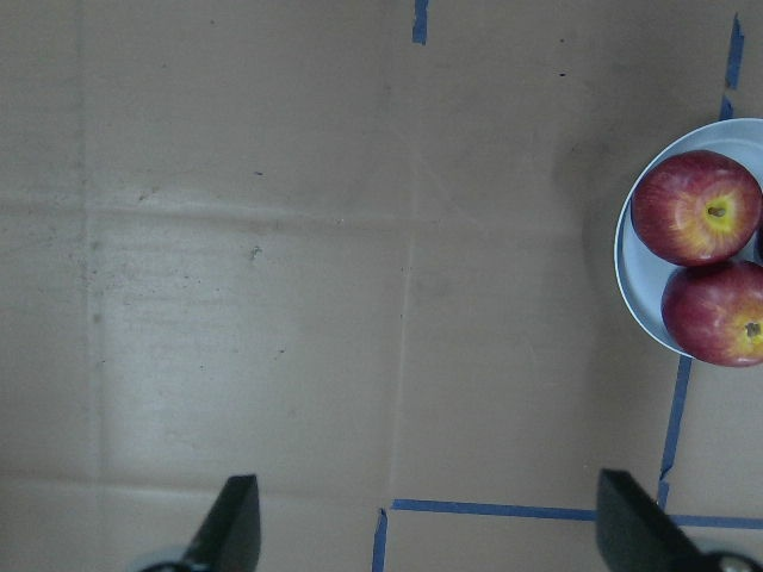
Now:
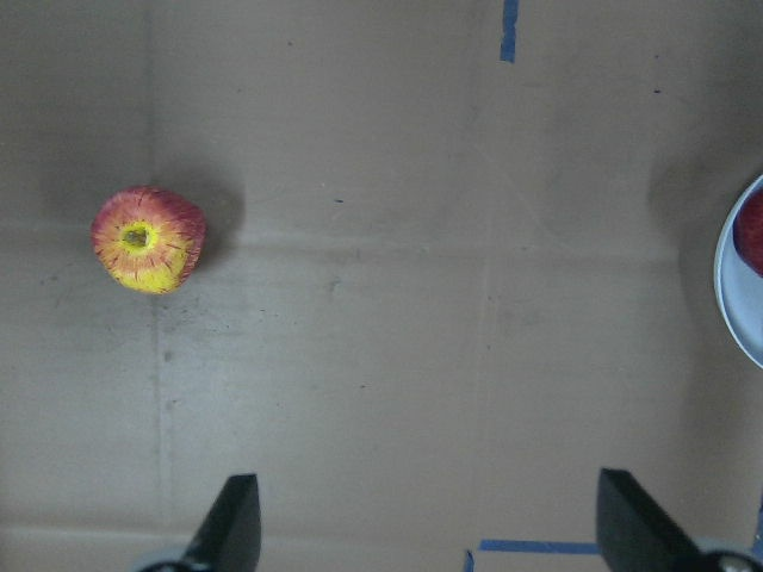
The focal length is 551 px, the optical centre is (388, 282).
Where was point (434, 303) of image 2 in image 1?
[350, 273]
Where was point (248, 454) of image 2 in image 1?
[173, 413]
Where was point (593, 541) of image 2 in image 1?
[501, 503]
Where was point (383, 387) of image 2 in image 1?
[301, 352]
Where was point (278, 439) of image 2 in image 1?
[202, 399]
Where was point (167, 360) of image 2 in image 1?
[96, 322]
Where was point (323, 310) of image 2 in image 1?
[244, 277]
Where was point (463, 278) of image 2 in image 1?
[377, 249]
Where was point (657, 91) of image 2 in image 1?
[562, 74]
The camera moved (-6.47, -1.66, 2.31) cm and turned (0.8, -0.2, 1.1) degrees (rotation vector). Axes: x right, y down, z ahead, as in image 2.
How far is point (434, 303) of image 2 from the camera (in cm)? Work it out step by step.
Match in image 1: (350, 273)
Lens distortion: small
Without the rotation = (350, 273) rotated by (-0.8, 0.2, -1.1) degrees = (352, 281)
Shift in x = 352 - 434 = -82 px
Pixels from centre = 352 - 388 = -36 px
Depth = (focal length * move right - pixels from centre * move ahead) / shift = (551 * (-6.47) - (-36) * 2.31) / (-82) = (-3564.97 - (-83.16)) / (-82) = -3481.81 / (-82) = 42.5 cm
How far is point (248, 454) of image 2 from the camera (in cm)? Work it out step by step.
Match in image 1: (173, 413)
Lens distortion: small
Without the rotation = (173, 413) rotated by (-0.8, 0.2, -1.1) degrees = (177, 425)
Shift in x = 177 - 248 = -71 px
Pixels from centre = 177 - 388 = -211 px
Depth = (focal length * move right - pixels from centre * move ahead) / shift = (551 * (-6.47) - (-211) * 2.31) / (-71) = (-3564.97 - (-487.41)) / (-71) = -3077.56 / (-71) = 43.3 cm
